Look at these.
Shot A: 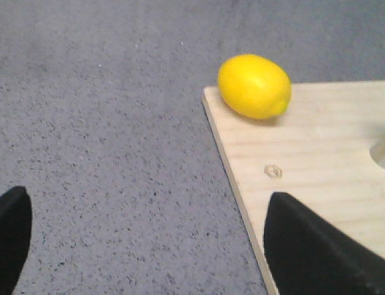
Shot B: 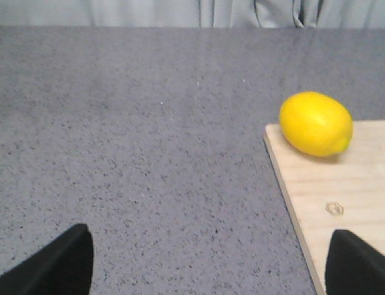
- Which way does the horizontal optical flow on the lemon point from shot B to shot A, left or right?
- left
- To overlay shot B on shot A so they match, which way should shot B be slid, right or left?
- left
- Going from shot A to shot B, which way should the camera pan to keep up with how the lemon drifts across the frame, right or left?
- right
